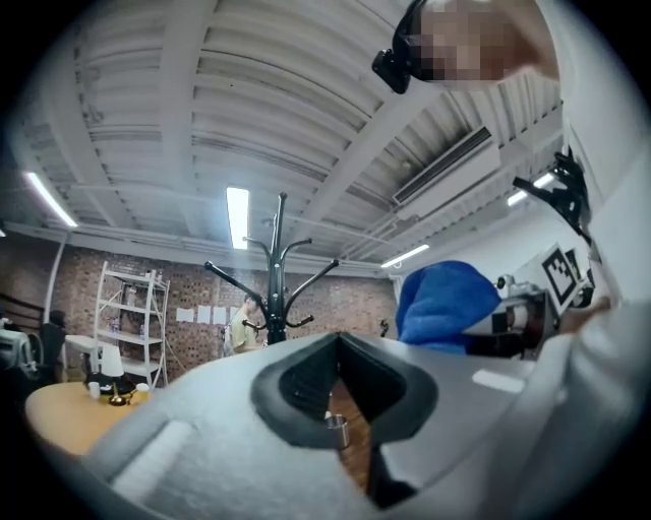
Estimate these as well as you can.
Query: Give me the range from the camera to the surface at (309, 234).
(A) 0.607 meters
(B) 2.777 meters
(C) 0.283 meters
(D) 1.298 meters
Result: B
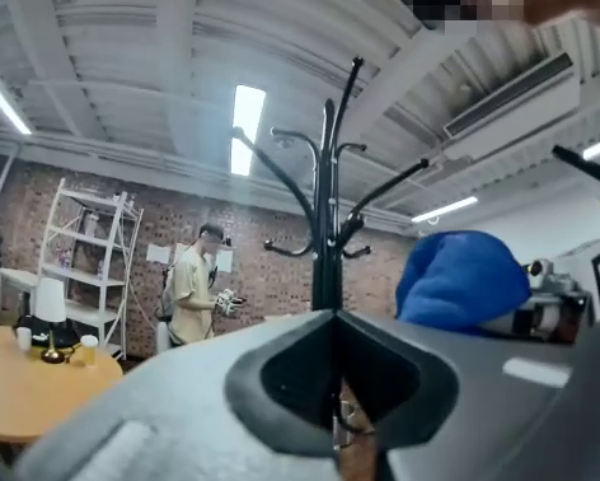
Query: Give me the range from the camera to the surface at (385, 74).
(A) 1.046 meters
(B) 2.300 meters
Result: A
